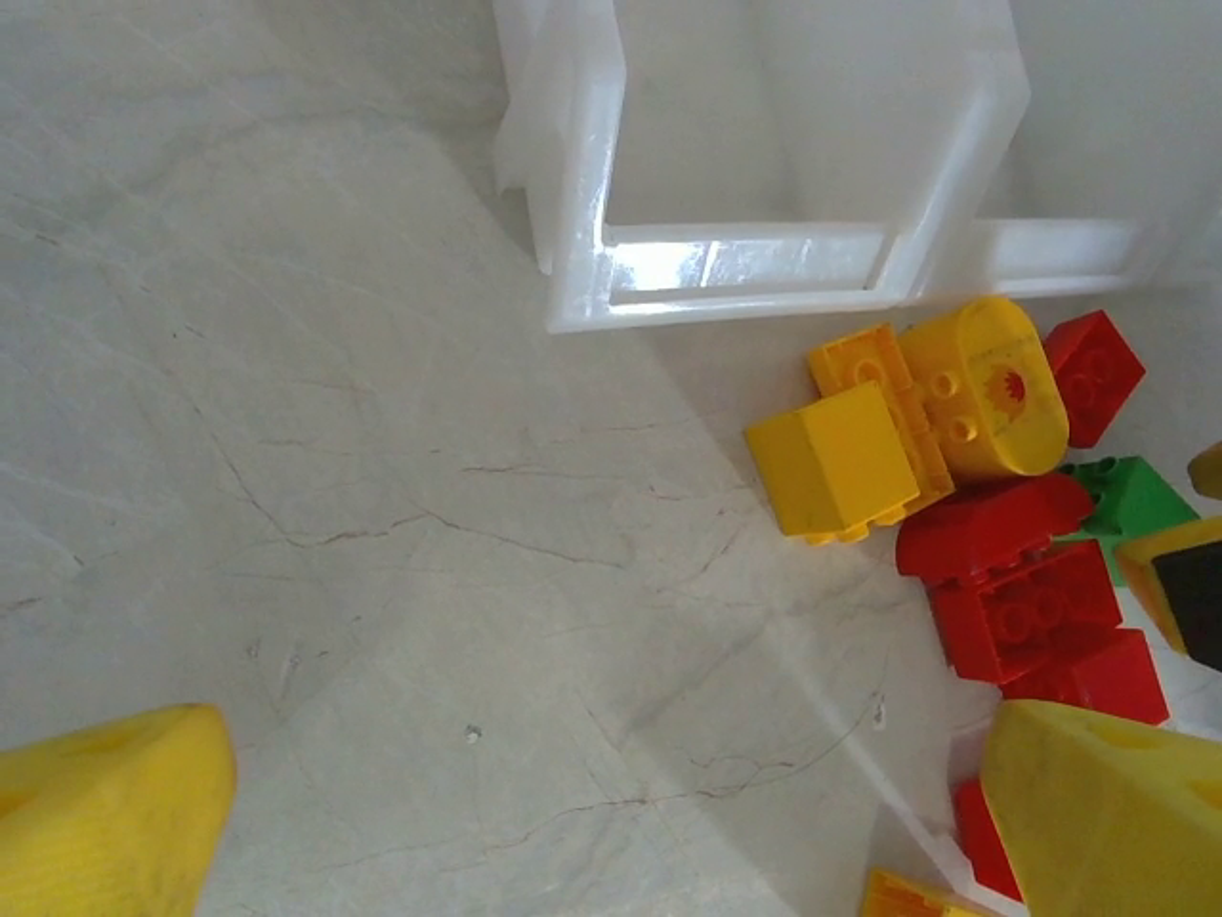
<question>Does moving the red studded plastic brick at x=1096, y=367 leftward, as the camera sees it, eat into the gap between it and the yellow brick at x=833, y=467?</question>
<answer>yes</answer>
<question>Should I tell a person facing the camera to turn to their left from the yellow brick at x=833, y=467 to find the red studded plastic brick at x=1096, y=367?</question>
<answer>yes</answer>
